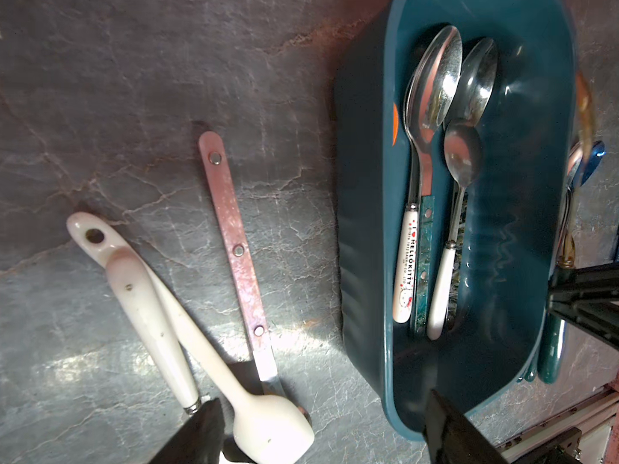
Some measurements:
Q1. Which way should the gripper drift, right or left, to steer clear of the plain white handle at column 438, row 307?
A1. Left

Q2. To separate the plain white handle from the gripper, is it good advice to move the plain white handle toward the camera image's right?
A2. Yes

